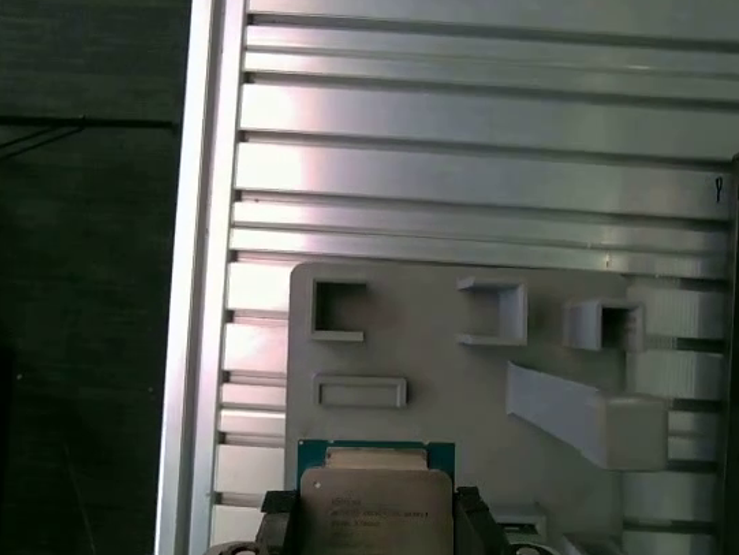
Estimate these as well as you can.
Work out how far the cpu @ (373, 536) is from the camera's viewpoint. Somewhere near 14.7 cm.
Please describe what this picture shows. The picture shows a gripper holding a computer processor above a grey board with raised fixtures, which rests on a slatted silver surface.
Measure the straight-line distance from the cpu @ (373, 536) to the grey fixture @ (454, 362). Looks like 21.0 cm.
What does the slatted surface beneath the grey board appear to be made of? Metal, possibly aluminium.
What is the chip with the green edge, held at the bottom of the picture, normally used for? It is normally used to carry out processing in a computer.
